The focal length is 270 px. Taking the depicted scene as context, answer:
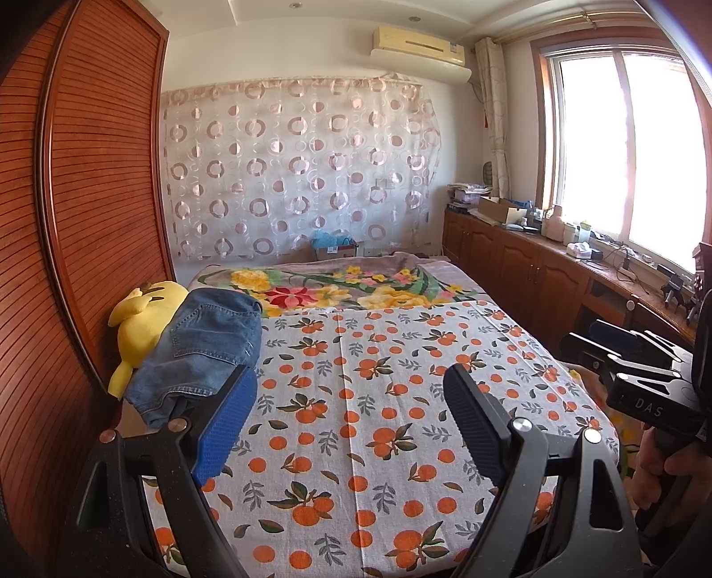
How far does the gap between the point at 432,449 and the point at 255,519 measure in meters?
0.20

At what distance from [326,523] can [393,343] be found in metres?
0.30

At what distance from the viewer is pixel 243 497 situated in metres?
0.21

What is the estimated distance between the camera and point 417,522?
0.614 ft

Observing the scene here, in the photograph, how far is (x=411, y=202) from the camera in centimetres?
208.0

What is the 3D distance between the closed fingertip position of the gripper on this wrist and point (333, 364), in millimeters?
280

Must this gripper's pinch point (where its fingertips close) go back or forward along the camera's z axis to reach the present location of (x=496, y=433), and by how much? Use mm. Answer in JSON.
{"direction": "back", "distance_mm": 64}

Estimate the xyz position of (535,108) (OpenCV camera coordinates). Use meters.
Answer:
(1.356, -1.387, 1.284)

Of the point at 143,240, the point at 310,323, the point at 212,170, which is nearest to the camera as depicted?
the point at 310,323

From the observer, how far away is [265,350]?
426 millimetres

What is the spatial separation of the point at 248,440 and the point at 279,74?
2177 mm

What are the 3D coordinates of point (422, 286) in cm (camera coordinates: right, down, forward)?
(34.0, -5.5, 125.8)

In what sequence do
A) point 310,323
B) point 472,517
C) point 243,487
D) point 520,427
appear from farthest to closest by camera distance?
point 310,323, point 243,487, point 472,517, point 520,427

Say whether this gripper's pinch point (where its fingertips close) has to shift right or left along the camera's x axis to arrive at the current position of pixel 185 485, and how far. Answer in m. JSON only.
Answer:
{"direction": "left", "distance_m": 0.040}

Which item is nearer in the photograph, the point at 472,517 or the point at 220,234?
the point at 472,517

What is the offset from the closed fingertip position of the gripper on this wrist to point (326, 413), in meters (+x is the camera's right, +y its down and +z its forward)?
(-0.028, 0.107, 0.188)

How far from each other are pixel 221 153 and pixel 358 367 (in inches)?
76.08

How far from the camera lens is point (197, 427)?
68 mm

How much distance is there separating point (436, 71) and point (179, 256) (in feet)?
8.37

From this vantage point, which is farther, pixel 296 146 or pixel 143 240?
pixel 296 146

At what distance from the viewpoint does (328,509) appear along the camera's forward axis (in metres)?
0.20

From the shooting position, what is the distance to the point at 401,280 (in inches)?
51.57

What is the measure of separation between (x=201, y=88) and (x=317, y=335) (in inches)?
82.70

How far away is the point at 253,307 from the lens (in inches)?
18.48

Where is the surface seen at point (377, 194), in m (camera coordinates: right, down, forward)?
(0.213, -0.803, 2.015)

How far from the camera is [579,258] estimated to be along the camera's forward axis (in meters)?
1.05

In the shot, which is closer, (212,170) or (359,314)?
(359,314)
